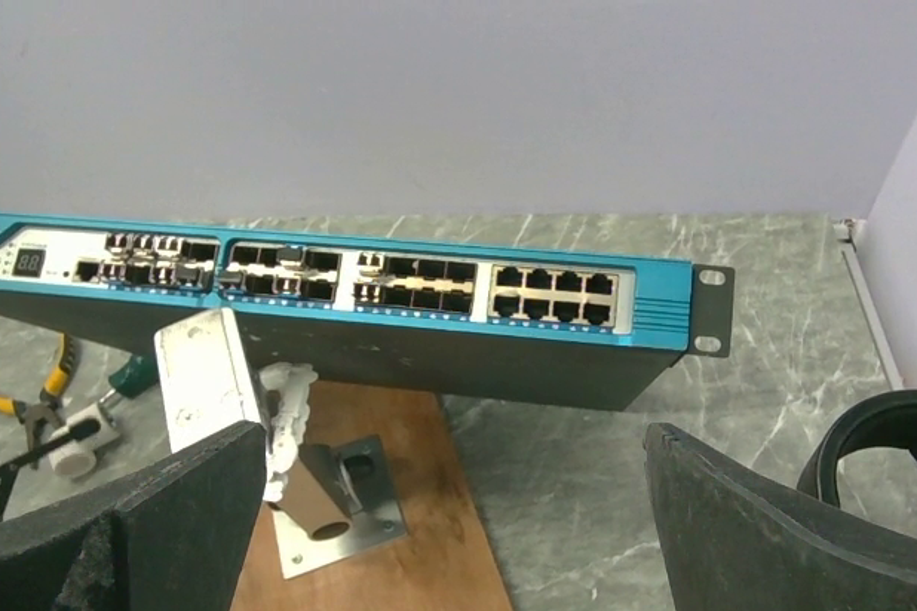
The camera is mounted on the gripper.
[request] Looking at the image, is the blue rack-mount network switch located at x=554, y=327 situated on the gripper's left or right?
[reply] right
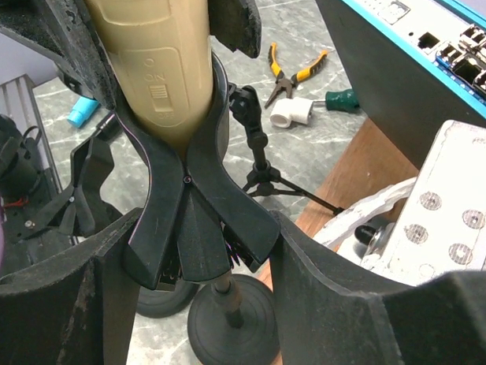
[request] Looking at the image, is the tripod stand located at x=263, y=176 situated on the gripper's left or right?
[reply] right
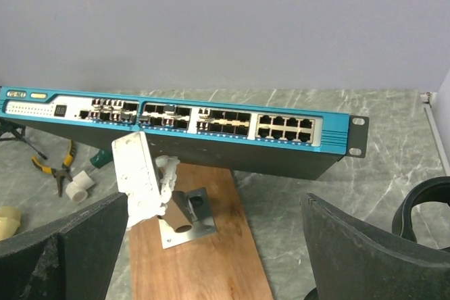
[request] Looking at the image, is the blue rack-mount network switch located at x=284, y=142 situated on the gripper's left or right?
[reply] right
